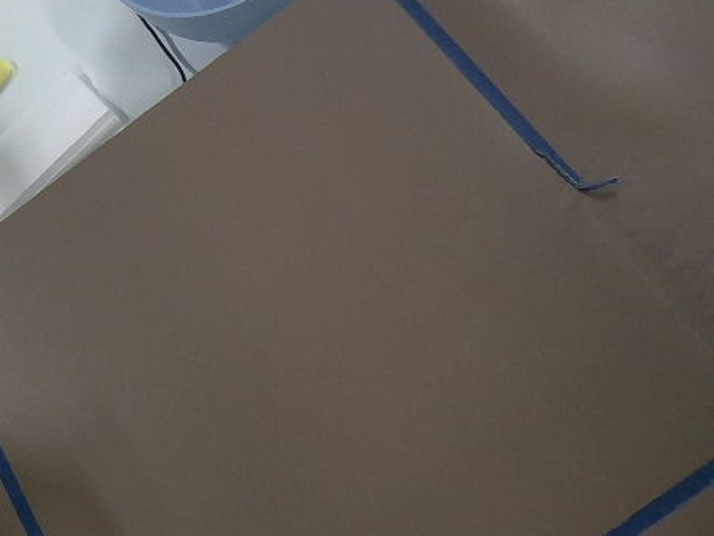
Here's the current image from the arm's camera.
The spot at pixel column 466, row 182 or the spot at pixel column 598, row 524, which one's closer? Format: JSON
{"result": "spot at pixel column 598, row 524"}
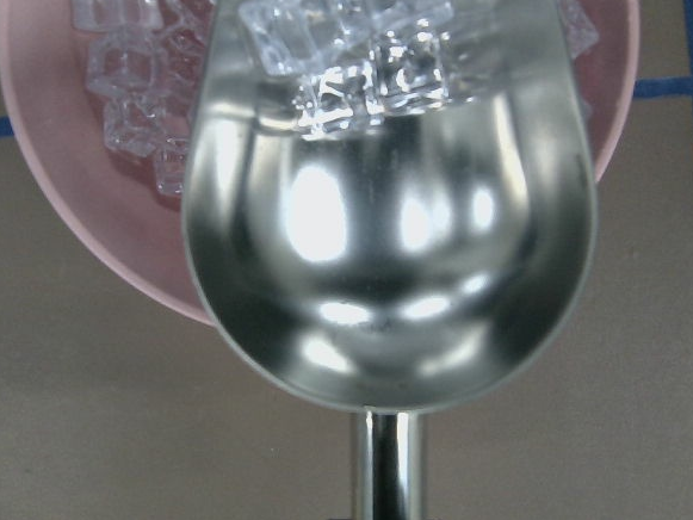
The spot at pixel column 574, row 137 or the spot at pixel column 142, row 384, which one's closer? Format: JSON
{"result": "spot at pixel column 574, row 137"}
